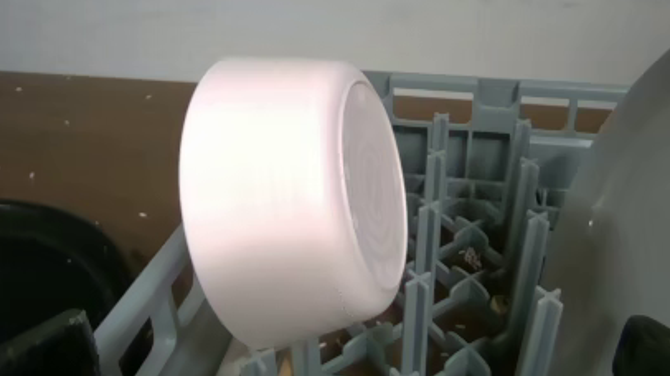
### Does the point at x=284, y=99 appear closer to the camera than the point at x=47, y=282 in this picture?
yes

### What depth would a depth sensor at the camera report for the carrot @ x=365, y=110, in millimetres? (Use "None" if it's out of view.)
None

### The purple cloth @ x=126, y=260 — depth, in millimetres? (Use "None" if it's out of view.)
None

